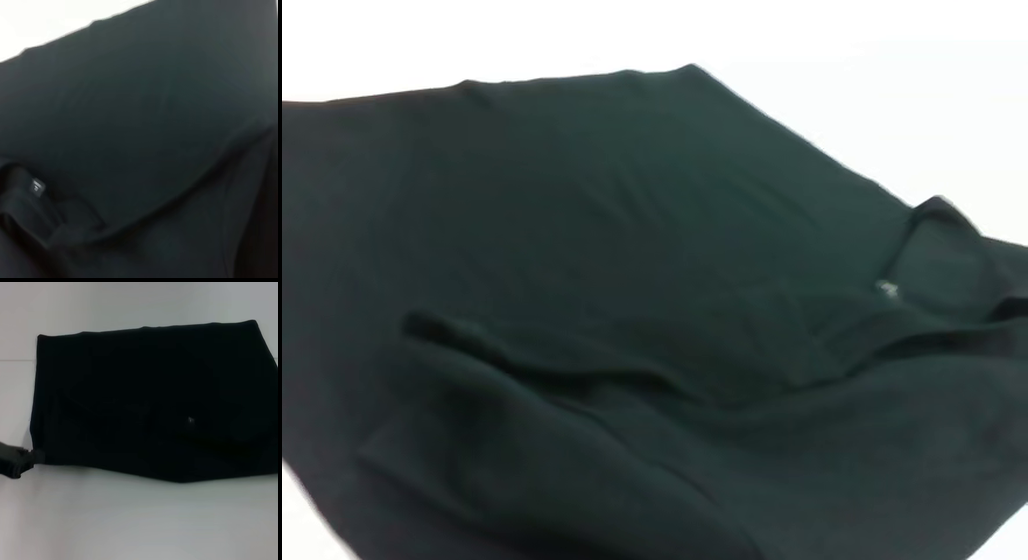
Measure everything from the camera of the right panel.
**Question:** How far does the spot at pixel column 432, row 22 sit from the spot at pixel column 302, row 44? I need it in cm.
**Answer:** About 12.1 centimetres apart.

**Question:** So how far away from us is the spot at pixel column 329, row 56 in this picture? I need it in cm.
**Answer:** 48.3 centimetres from the camera.

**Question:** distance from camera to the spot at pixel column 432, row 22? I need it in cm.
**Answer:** Looks like 57.5 centimetres.

